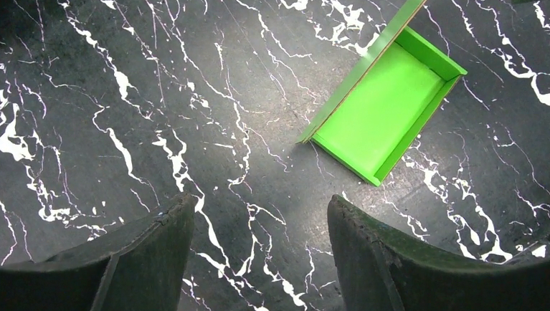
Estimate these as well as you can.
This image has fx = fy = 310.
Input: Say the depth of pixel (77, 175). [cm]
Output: I'd say 29.6 cm.
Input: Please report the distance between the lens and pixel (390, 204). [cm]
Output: Approximately 29.7 cm.
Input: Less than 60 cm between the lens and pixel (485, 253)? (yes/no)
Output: Yes.
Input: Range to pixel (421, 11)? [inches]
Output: Maybe 11.9 in.
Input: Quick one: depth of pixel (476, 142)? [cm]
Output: 30.0 cm from the camera.
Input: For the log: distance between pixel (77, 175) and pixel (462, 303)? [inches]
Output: It's about 13.1 in.
